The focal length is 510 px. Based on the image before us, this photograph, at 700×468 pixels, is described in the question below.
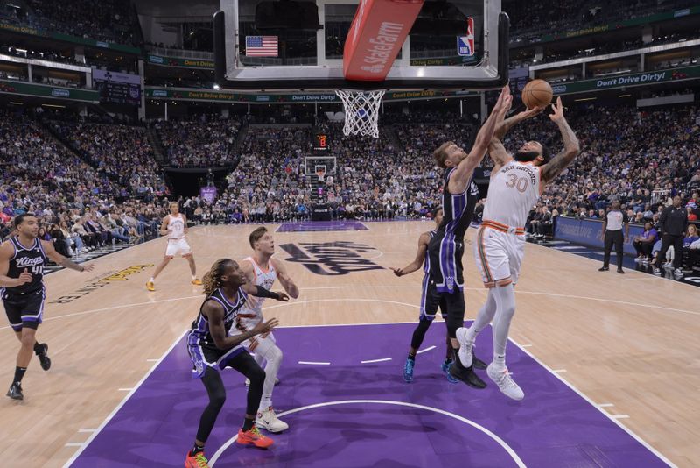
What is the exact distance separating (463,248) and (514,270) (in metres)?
0.80

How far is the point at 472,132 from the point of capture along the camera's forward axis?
118 feet

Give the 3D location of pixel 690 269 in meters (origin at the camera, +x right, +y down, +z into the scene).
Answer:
(7.59, 0.79, 11.34)

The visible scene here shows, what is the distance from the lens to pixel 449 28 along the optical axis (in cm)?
658

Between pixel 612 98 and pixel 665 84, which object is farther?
pixel 612 98

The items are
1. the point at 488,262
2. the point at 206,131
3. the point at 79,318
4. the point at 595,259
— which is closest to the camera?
the point at 488,262

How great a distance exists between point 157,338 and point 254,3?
15.4ft

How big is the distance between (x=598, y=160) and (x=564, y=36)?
10.6 metres

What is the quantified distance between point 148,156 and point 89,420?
30785 mm

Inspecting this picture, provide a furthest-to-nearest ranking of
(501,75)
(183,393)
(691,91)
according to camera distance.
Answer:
(691,91), (501,75), (183,393)

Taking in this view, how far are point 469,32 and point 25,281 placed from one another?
19.3ft

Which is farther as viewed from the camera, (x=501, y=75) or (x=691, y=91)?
(x=691, y=91)

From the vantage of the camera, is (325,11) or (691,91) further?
(691,91)

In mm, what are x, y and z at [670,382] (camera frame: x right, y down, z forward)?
(3197, 1479, 5074)

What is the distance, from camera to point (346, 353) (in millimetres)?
6133

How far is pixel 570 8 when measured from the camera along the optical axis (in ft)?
118

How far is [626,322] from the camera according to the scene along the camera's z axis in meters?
7.39

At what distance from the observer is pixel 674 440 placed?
12.8ft

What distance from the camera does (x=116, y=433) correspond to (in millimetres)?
4188

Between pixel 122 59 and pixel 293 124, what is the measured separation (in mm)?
13205

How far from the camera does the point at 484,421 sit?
14.0 feet

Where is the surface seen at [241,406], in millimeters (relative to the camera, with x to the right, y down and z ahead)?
(-997, 1574, 4660)

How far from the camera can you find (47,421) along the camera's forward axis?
4441 mm
